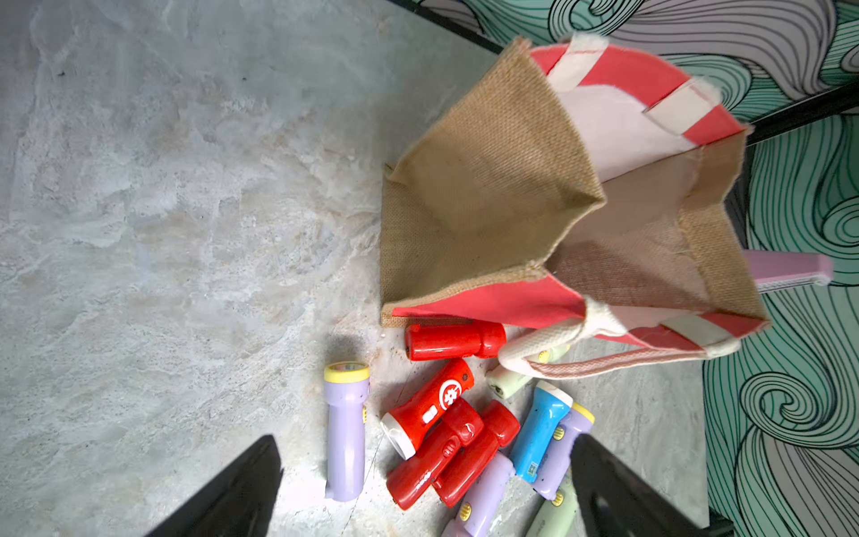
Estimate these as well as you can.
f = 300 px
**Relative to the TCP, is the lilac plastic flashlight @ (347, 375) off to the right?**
No.

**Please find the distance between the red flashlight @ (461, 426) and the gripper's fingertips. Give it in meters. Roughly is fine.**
About 0.27 m.

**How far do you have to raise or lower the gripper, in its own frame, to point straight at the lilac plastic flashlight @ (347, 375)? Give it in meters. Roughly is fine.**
Down by 0.12 m.

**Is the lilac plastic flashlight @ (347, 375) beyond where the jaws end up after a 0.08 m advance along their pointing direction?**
Yes.

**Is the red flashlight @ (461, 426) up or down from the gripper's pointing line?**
Down.

